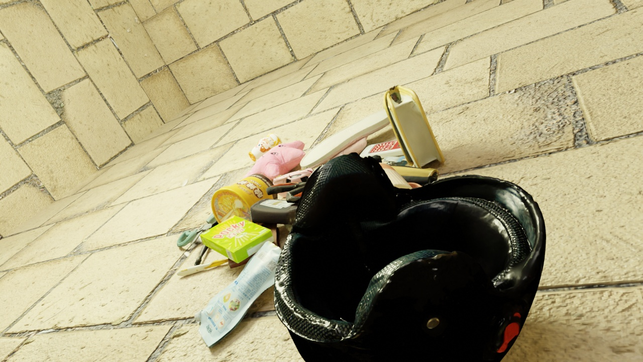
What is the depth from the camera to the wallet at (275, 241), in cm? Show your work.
Edges: (227, 259), (279, 230)
Real span across the line of sight ≈ 11.8 cm
Span in the image = √((279 - 227)² + (259 - 230)²) = 60 px
Focal length ≈ 460 px
Depth = focal length × real span / span in the image = 460 × 11.8 / 60 = 90.5 cm
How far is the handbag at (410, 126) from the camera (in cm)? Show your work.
Edges: (394, 86), (427, 164)
Real span across the line of sight ≈ 17.2 cm
Span in the image = √((427 - 394)² + (164 - 86)²) = 85 px
Depth = focal length × real span / span in the image = 460 × 17.2 / 85 = 93.1 cm
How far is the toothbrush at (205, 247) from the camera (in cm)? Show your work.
Edges: (216, 221), (197, 265)
Real span across the line of sight ≈ 11.1 cm
Span in the image = √((216 - 197)² + (265 - 221)²) = 48 px
Depth = focal length × real span / span in the image = 460 × 11.1 / 48 = 106.4 cm
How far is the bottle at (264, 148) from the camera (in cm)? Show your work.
Edges: (249, 156), (278, 136)
Real span across the line of sight ≈ 11.1 cm
Span in the image = √((278 - 249)² + (156 - 136)²) = 35 px
Depth = focal length × real span / span in the image = 460 × 11.1 / 35 = 145.9 cm
